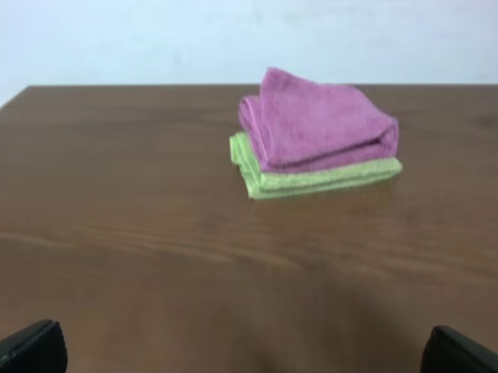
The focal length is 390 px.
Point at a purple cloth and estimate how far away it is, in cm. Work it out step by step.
Location: (316, 126)
Edge pixels: (240, 119), (394, 119)
Size in pixels = 394 - 240 = 154 px
Actual size ≈ 15.3 cm
Depth = focal length × actual size / size in pixels = 390 × 15.3 / 154 = 38.7 cm
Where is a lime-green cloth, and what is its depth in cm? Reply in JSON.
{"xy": [268, 186], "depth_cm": 38.6}
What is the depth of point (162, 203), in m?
0.417
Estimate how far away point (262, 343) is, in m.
0.289
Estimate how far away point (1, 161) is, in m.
0.511
